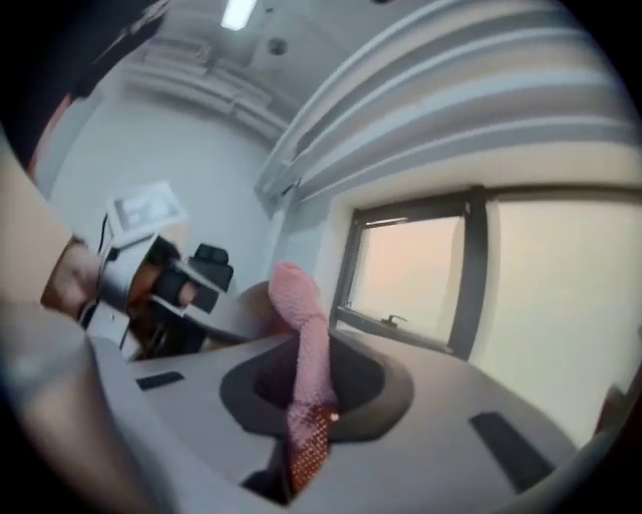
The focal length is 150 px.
How far is point column 241, row 177 from me, looking through this camera? Use a full sentence.
Relative to the camera, point column 241, row 177 sits at a depth of 1.64 m.
Tell me how far into the scene point column 435, row 281 sits, measured from the camera. Use a full sentence.
The camera is separated from point column 435, row 281 by 0.72 m.
Can you estimate how far point column 380, row 227 is from point column 212, row 238? Use a full sentence.
The segment joining point column 212, row 238 and point column 380, row 227 has a length of 1.74 m.
How much more distant than point column 380, row 227 is point column 275, row 126? Use a full sentence.
Point column 275, row 126 is more remote from the camera than point column 380, row 227 by 0.37 m.
